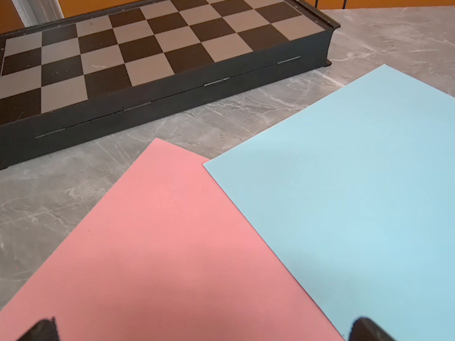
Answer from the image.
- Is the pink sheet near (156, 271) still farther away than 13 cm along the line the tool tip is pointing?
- nope
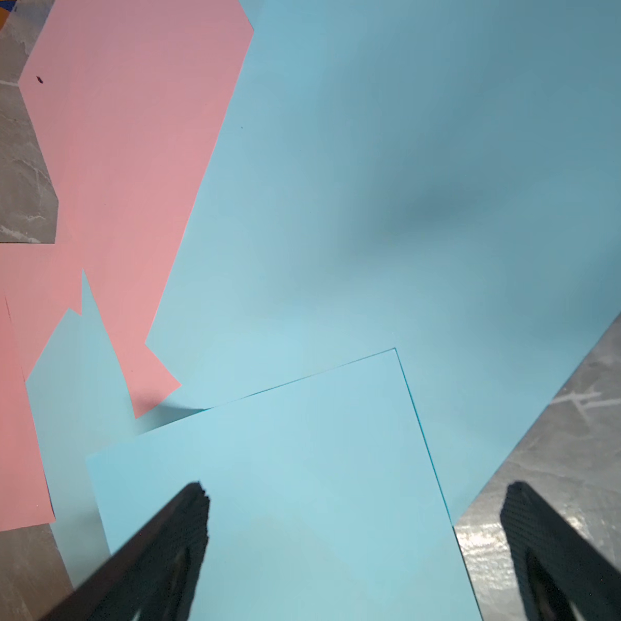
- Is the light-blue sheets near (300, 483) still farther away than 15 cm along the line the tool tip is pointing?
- nope
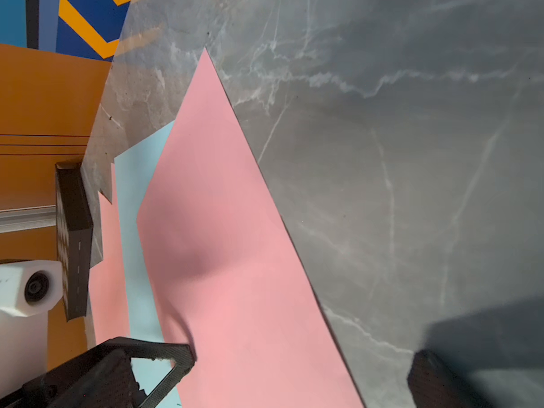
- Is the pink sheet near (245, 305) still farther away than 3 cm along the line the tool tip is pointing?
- yep
